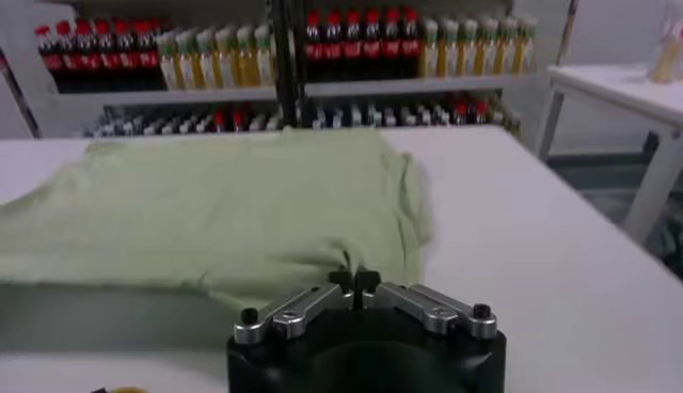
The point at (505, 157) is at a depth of 57.9 cm.
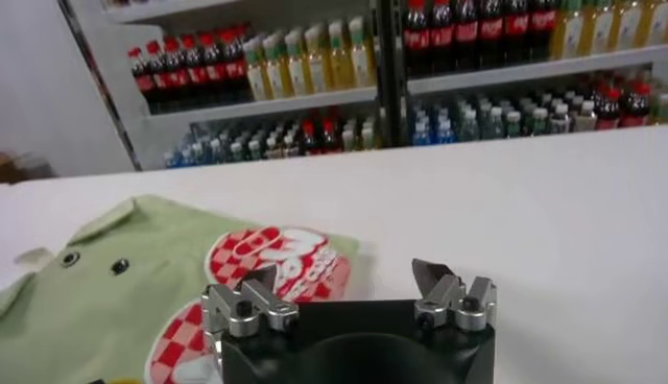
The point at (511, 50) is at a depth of 105.7 cm.
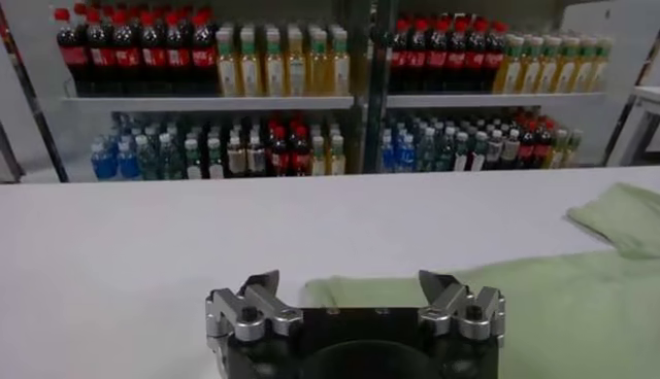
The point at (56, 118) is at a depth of 103.1 cm.
